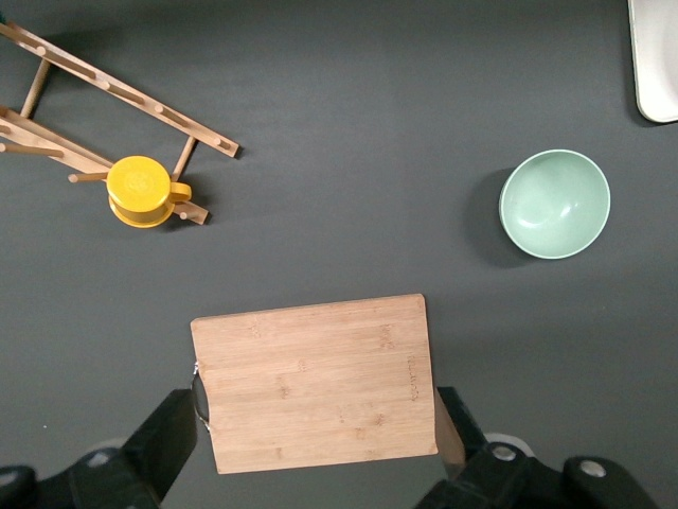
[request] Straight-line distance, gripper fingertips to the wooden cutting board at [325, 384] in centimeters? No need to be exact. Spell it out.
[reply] Forty-four centimetres.
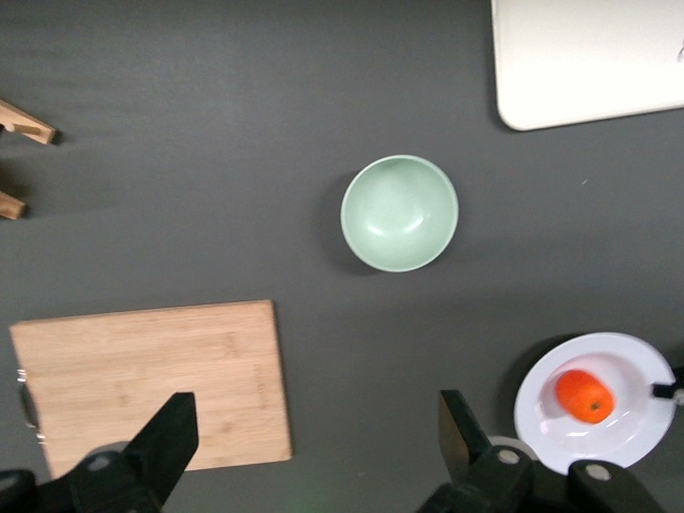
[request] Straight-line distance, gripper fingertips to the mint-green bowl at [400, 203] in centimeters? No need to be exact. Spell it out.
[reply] Thirty-nine centimetres.
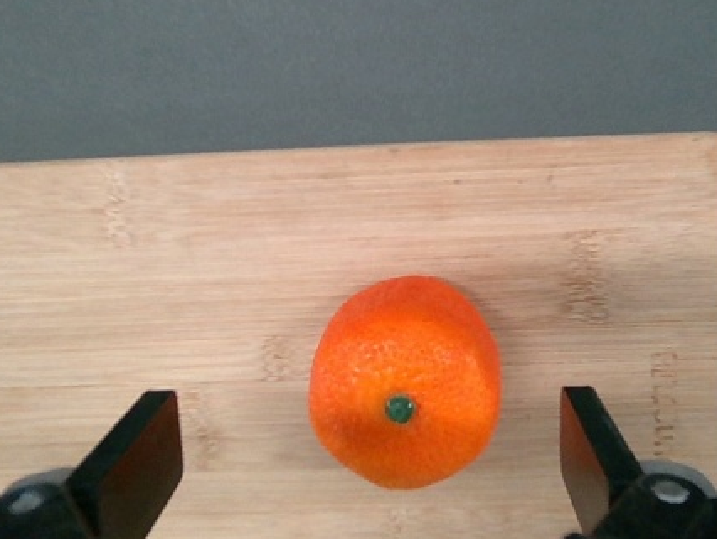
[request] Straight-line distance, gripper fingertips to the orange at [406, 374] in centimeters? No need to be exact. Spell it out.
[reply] Four centimetres.
